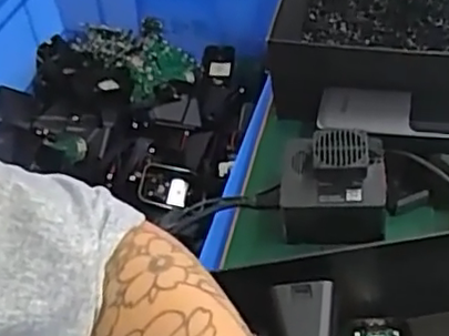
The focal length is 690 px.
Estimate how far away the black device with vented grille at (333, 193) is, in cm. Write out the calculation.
Edges: (332, 129), (332, 244)
Real size ~ 8.7 cm
Apparent size = 244 - 129 = 115 px
Depth = focal length * real size / apparent size = 690 * 8.7 / 115 = 52.2 cm
